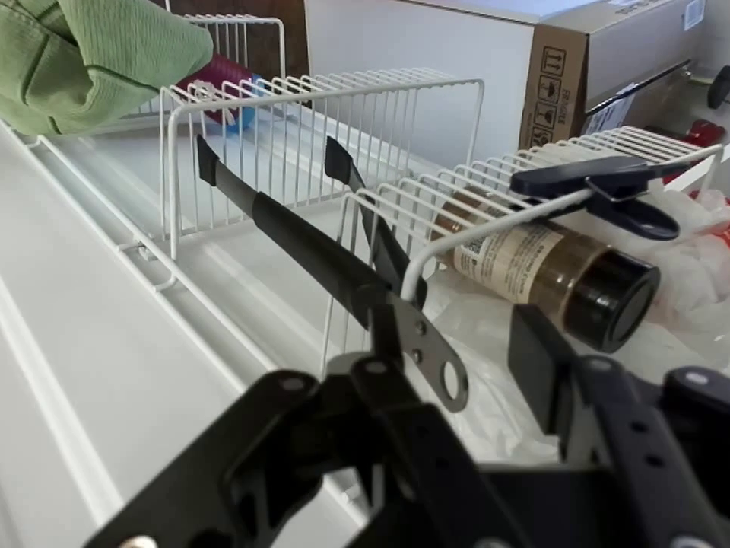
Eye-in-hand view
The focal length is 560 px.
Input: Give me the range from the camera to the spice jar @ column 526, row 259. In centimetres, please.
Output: 25.8 centimetres
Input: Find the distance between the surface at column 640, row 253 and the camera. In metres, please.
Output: 0.289 metres
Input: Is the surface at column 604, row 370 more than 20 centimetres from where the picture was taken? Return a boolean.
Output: false
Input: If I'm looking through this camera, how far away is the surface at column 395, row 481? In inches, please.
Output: 3.6 inches
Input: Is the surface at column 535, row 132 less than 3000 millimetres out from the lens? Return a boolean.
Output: true
